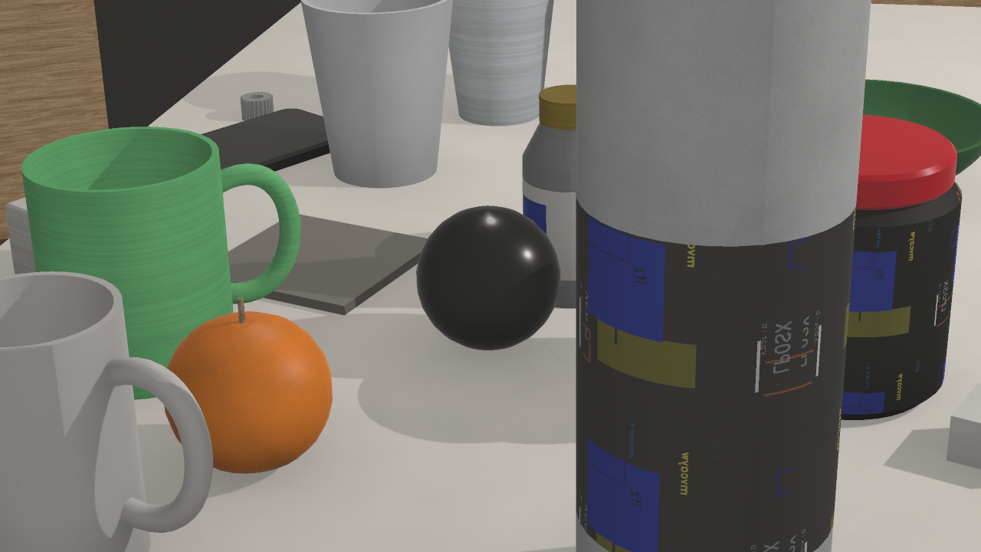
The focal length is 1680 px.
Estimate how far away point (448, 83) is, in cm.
116.7
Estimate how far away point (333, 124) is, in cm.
97.5
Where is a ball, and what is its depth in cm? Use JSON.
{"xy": [488, 277], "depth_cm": 74.3}
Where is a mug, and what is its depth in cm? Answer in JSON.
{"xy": [83, 422], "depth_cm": 58.2}
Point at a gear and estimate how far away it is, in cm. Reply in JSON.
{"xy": [256, 105], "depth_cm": 109.3}
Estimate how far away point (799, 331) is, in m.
0.509
